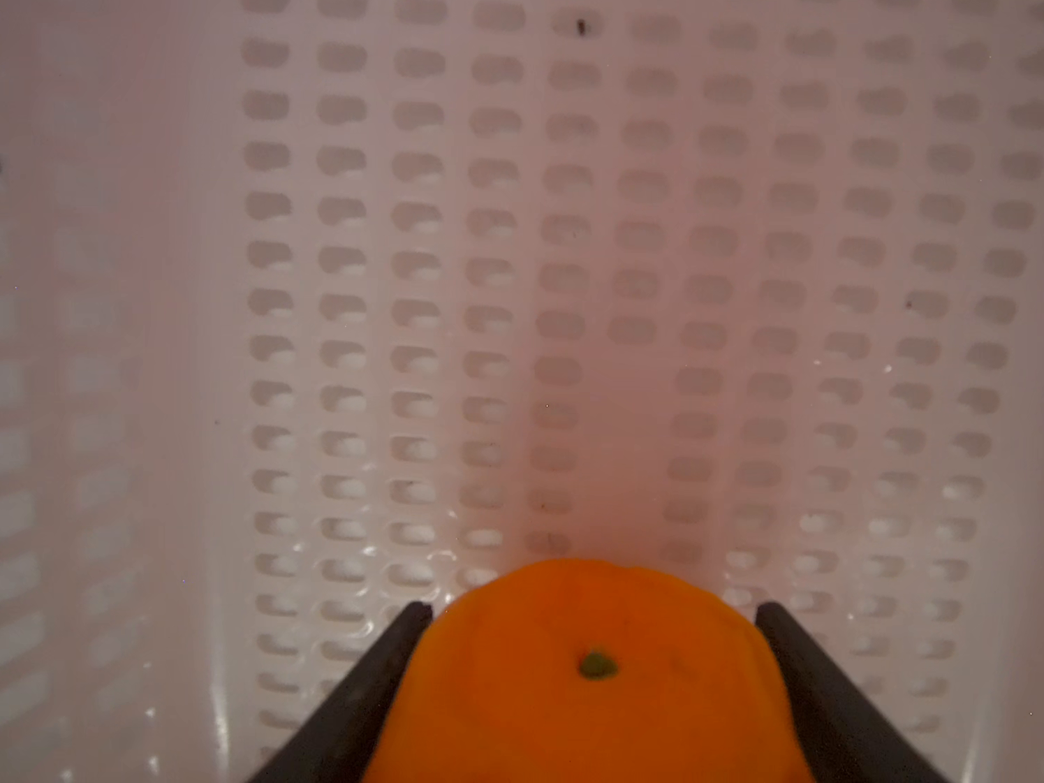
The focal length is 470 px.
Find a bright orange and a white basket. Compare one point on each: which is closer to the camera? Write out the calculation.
Bright orange: at (498, 714), depth ~ 6.4 cm
White basket: at (749, 269), depth ~ 10.0 cm
Compare the depths: 6.4 < 10.0
Answer: bright orange
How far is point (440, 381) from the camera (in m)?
0.103
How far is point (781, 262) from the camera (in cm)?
10.0
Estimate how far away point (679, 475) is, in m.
0.106
